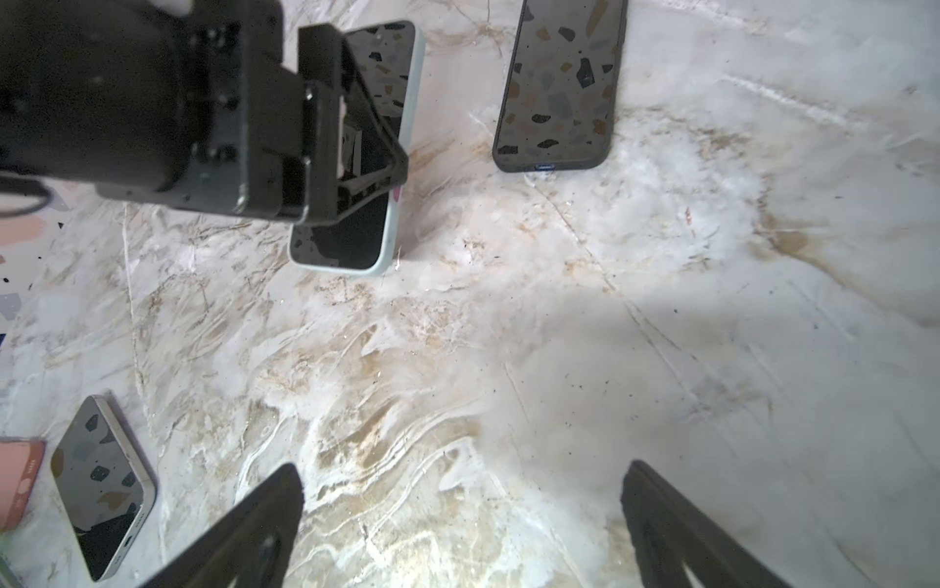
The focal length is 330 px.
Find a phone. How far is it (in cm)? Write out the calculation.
Location: (556, 117)
Edges: (507, 78), (615, 92)
Size in pixels = sqrt((615 - 507)**2 + (92 - 78)**2) = 109 px
Actual size ~ 7.4 cm
Depth = focal length * actual size / size in pixels = 330 * 7.4 / 109 = 22.4 cm
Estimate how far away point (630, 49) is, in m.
0.22
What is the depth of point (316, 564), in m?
0.19
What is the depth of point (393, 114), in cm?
19.2
